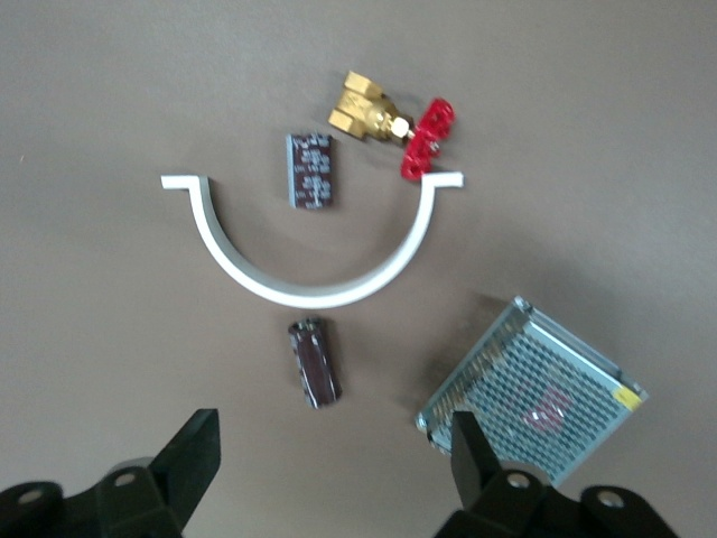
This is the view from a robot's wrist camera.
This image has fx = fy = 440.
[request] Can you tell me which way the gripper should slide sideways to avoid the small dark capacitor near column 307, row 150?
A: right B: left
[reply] A
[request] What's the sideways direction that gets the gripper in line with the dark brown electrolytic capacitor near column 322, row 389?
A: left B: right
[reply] A
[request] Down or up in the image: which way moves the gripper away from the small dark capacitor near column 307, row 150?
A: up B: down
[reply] B
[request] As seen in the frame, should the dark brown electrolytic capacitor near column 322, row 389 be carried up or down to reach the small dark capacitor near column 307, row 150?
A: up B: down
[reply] A
